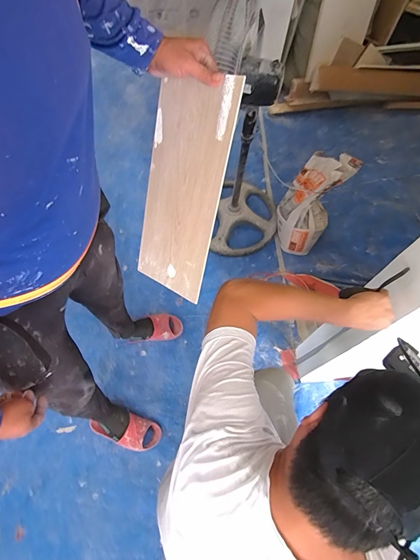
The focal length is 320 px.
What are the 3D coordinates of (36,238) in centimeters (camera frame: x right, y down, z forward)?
(-18.3, -4.4, 33.5)

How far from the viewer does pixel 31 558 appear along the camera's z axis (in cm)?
104.2

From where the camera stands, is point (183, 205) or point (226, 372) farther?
point (183, 205)

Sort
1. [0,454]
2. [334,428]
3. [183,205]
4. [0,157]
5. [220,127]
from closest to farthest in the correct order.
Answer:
[0,157]
[334,428]
[220,127]
[183,205]
[0,454]

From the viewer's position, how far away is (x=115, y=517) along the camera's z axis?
110.1 cm

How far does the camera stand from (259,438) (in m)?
0.53

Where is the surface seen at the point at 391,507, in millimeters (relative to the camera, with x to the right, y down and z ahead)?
(195, 244, 343)

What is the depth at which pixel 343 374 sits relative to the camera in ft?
4.21

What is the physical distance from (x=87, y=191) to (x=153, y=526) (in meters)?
1.21

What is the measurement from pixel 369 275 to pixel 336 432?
4.394 feet

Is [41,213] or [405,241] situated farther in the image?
[405,241]

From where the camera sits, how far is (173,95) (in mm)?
572

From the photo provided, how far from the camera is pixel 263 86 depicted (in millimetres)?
1050

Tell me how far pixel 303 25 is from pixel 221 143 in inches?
76.61

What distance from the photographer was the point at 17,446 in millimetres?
1183

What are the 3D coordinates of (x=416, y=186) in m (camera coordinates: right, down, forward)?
(1.197, -0.541, 1.855)

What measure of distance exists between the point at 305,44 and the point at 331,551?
238.0cm

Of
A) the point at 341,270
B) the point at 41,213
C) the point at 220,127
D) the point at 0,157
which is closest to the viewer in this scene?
the point at 0,157

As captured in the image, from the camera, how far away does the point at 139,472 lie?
1165mm

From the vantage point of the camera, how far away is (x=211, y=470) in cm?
48.2

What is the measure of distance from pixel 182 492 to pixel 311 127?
2.21 m

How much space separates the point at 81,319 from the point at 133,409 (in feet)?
1.44

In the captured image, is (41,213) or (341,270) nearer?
(41,213)
